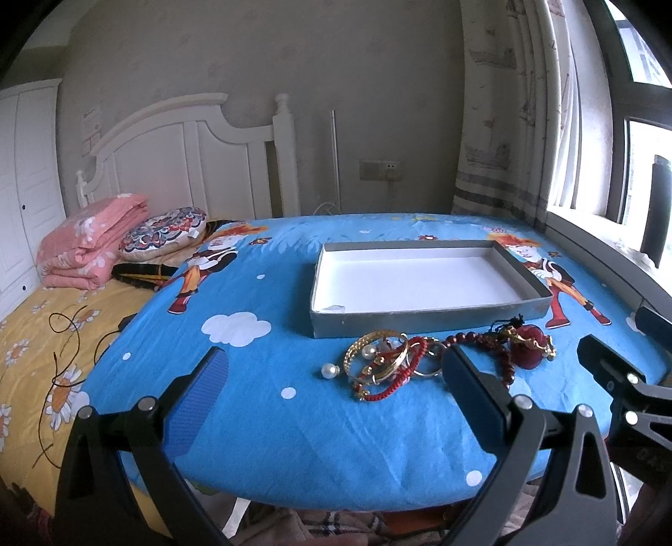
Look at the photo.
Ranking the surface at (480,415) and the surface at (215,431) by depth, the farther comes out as the surface at (215,431).
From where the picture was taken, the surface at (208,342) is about 0.26m away.
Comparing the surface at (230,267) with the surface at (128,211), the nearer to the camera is the surface at (230,267).
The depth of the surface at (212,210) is 1.08m.
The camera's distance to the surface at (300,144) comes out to 0.96m.
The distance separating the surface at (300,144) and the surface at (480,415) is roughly 1.08m.
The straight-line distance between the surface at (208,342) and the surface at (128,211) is 1.14m.
